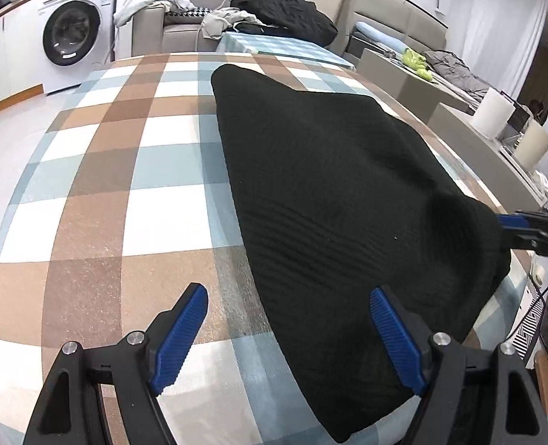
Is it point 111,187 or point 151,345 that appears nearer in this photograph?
point 151,345

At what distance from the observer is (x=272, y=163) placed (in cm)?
22.6

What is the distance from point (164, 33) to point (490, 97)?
188.6 cm

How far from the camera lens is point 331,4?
82.26 inches

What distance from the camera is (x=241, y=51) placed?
115.1 cm

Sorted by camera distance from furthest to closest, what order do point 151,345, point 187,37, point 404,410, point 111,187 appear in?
point 187,37
point 111,187
point 404,410
point 151,345

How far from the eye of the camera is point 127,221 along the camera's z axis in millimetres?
197

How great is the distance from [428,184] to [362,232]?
14.6 centimetres

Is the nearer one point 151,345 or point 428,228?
point 151,345

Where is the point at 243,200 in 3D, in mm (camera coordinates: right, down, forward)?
(-25, -18, 212)

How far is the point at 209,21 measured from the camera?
1.310 m

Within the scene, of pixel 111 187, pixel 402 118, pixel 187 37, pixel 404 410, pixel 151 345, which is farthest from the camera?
pixel 187 37

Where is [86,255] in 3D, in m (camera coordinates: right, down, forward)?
(-0.155, 0.027, 0.166)

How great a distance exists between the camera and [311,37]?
157.0 centimetres

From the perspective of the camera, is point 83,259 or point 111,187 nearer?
point 83,259

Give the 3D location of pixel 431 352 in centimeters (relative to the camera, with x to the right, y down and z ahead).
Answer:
(5.2, 4.4, 6.4)

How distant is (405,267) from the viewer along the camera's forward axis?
0.202 m

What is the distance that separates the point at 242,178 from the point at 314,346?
0.151 m

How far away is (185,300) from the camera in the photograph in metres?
0.099

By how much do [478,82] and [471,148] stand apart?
2.871m

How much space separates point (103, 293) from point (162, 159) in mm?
158

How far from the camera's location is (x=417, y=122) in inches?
21.15

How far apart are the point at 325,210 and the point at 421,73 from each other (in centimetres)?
116.3
